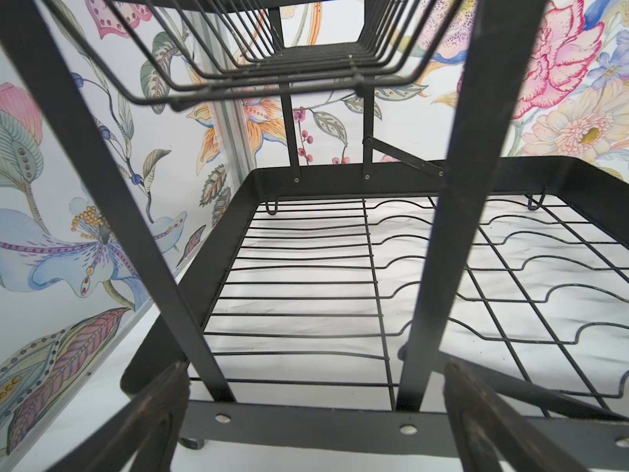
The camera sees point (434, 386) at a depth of 0.198 m.
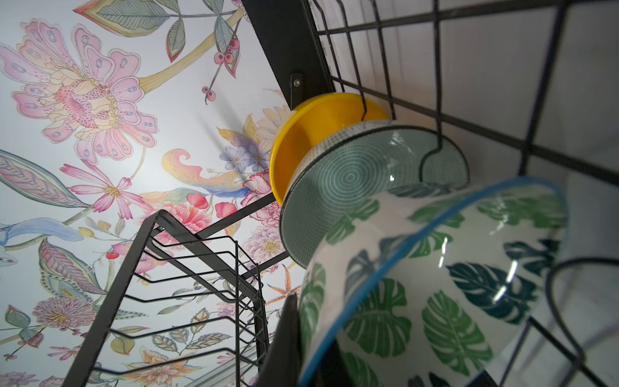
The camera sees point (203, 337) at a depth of 0.598 m.
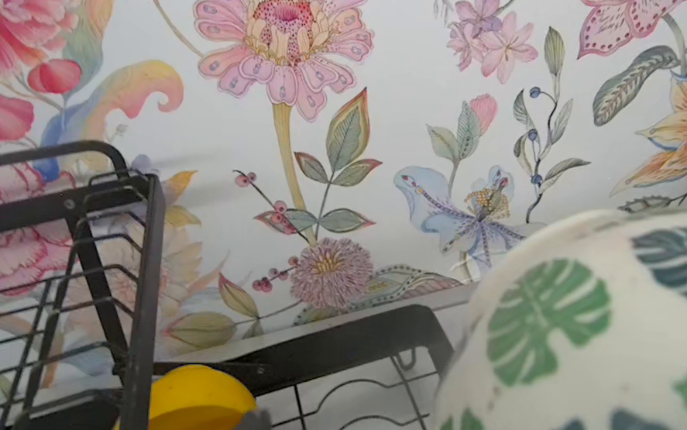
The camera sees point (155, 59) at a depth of 0.436 m.
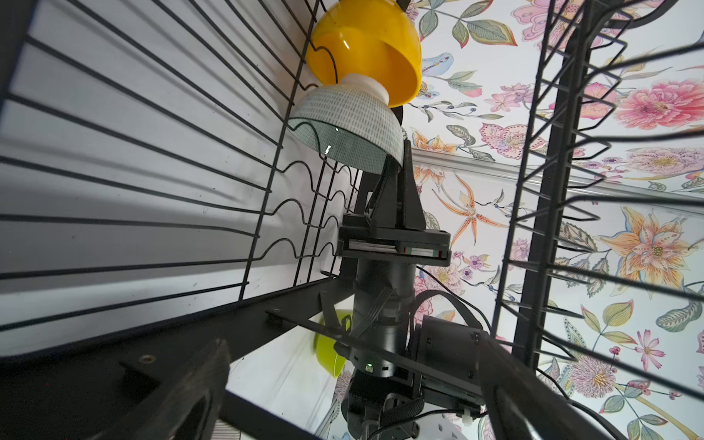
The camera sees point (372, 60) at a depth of 0.246 m.
